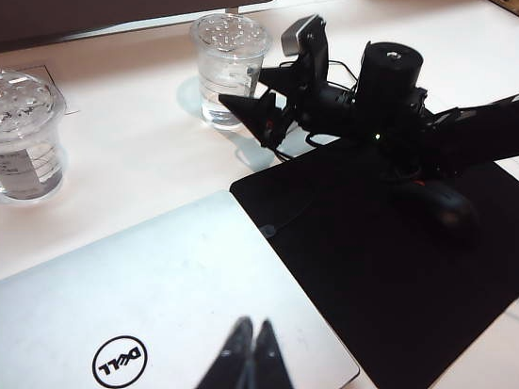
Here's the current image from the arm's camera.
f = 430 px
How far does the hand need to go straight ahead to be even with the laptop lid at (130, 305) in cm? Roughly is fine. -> Estimated 20 centimeters.
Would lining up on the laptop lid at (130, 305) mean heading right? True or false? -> False
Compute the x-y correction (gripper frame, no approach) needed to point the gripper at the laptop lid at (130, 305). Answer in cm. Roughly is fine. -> The gripper should go 14 centimeters to the left and 21 centimeters down.
